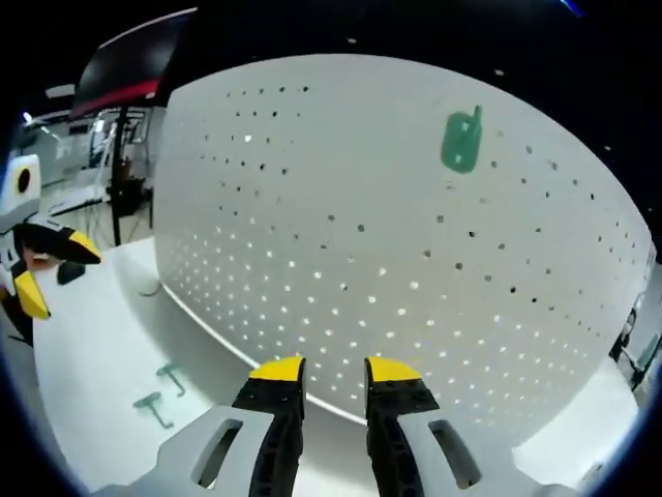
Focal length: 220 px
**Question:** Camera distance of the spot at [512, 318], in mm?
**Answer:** Close to 128 mm.

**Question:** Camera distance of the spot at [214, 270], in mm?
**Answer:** Close to 244 mm.

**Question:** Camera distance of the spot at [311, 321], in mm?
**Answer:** Close to 202 mm.

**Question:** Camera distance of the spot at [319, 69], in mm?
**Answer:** Close to 135 mm.

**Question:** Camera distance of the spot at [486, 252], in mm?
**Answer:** Close to 128 mm.

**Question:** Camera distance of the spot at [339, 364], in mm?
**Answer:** Close to 205 mm.

